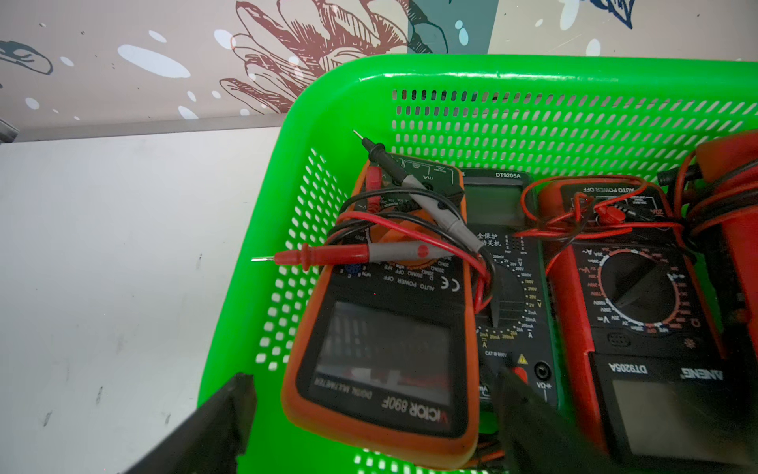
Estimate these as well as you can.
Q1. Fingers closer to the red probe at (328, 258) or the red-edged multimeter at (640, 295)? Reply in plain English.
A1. Comparing the red-edged multimeter at (640, 295) with the red probe at (328, 258), the fingertips are nearer to the red probe.

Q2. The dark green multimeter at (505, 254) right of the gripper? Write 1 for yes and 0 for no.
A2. 1

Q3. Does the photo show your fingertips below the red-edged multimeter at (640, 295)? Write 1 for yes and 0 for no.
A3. 1.

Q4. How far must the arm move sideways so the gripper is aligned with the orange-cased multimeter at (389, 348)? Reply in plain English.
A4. Compared with the fingertips, the orange-cased multimeter at (389, 348) sits off to the side by 0.7 cm right.

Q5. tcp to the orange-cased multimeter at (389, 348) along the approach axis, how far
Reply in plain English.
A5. Only counting the approach direction, the orange-cased multimeter at (389, 348) is forward of the fingertip plane by 2.3 cm.

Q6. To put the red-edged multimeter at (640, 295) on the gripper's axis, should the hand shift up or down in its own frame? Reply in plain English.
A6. In the gripper's frame, the vertical direction toward the red-edged multimeter at (640, 295) is down.

